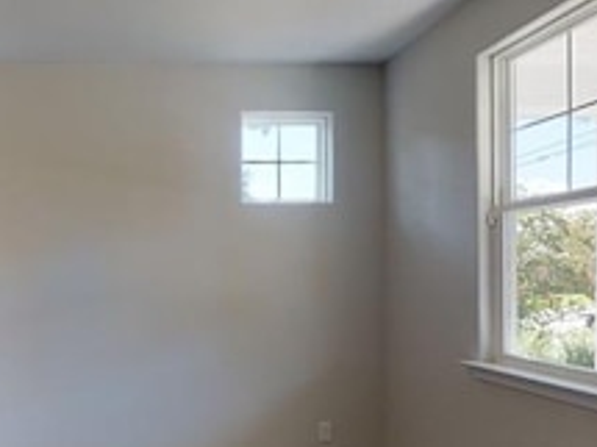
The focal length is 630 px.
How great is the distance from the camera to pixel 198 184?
375cm

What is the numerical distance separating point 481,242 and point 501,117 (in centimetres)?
57

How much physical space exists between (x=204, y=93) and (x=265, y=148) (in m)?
0.50

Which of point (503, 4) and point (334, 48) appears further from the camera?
point (334, 48)

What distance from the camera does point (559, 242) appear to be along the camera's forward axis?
2.94 metres

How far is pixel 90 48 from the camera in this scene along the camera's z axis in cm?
336

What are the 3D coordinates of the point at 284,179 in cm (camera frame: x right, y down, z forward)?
(-15, -26, 399)

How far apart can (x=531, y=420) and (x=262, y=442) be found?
1533 millimetres

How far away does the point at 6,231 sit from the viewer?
3357mm

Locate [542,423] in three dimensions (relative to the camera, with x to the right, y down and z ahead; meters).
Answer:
(0.86, 0.78, 2.74)

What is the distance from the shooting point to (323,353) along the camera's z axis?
3912mm

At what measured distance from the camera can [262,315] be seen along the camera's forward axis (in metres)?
3.81

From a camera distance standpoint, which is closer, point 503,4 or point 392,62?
point 503,4

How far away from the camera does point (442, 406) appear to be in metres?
3.42

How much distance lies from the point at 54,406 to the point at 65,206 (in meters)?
1.19

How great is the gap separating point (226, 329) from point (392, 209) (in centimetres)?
119

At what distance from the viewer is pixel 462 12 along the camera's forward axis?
338 cm

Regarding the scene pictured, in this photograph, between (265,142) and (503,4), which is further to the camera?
(265,142)

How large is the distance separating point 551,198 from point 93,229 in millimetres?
2217

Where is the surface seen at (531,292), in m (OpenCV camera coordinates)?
(0.90, 0.31, 3.07)

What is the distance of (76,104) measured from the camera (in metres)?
3.55
